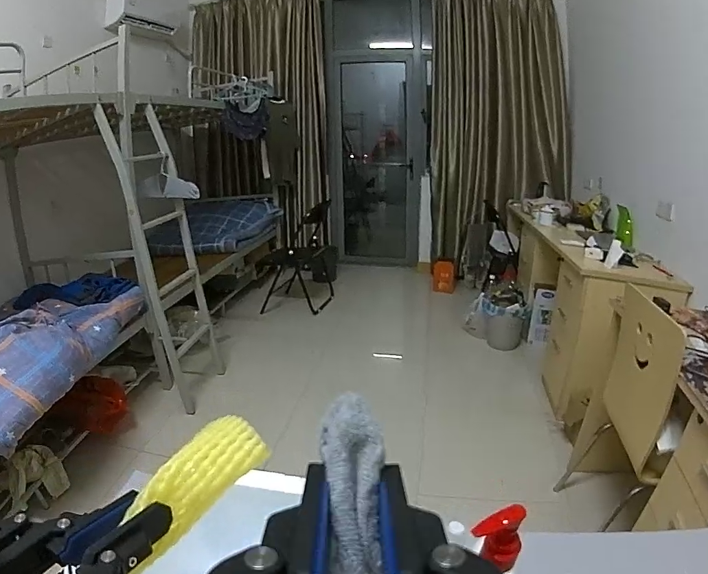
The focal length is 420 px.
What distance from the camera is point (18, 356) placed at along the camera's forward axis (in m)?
0.986

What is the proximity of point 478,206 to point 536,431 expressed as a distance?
2.213 meters

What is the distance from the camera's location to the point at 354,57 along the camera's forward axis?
3428 mm

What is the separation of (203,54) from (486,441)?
3.981m

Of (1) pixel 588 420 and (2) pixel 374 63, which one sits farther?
(2) pixel 374 63

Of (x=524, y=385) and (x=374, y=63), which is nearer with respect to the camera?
(x=524, y=385)

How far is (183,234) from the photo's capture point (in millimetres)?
1943

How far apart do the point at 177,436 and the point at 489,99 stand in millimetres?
3338

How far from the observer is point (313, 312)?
294.9 centimetres

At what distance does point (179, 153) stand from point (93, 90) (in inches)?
49.65

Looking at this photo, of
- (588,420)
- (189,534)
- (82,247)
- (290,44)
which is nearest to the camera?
(189,534)

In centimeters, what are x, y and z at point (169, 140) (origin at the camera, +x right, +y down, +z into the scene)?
(-162.8, -138.4, 339.5)

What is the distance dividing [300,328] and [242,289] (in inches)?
36.83

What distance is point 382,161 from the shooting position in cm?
371.2

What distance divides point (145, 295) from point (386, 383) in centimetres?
124.9

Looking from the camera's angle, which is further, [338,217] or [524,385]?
[338,217]

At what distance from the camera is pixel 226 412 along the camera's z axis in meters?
1.845

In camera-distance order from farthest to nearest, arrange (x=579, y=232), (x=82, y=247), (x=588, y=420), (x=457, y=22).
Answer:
1. (x=457, y=22)
2. (x=82, y=247)
3. (x=579, y=232)
4. (x=588, y=420)

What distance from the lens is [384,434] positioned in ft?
5.568

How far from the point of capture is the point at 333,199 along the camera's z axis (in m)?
3.843

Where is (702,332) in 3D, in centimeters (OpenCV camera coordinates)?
(102.0, 7.2, 91.8)

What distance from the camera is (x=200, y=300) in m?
2.038

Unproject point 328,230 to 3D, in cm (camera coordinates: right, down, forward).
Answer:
(-23.3, -53.3, 389.7)
